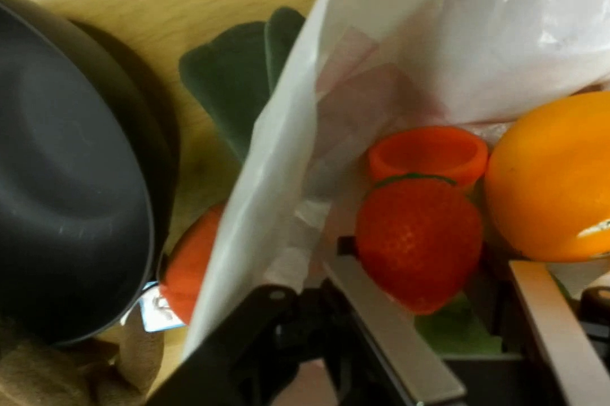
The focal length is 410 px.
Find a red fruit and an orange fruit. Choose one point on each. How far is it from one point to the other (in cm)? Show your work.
Red fruit: pixel (418, 229), depth ≈ 12.9 cm
Orange fruit: pixel (591, 171), depth ≈ 14.2 cm
Gap in the image plane ≈ 6.5 cm
Depth gap = 14.2 − 12.9 = 1.3 cm
Distance = √(gap in the image plane² + depth gap²) = √(6.5² + 1.3²) = 6.6 cm
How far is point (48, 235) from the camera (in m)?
0.250
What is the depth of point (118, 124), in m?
0.154
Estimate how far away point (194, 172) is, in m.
0.231
